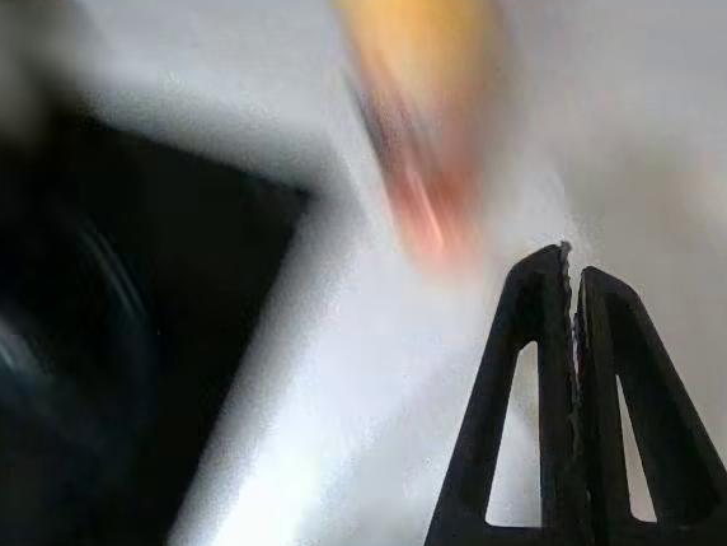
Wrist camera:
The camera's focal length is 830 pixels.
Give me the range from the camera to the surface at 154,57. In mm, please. Close to 549 millimeters.
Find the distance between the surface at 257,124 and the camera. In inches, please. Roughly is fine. It's 21 inches away.
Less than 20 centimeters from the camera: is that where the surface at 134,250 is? Nope
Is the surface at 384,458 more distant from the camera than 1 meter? Nope
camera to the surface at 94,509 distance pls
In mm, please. Close to 438 millimeters.
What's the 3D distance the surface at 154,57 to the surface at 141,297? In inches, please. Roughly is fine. They're about 6 inches apart.
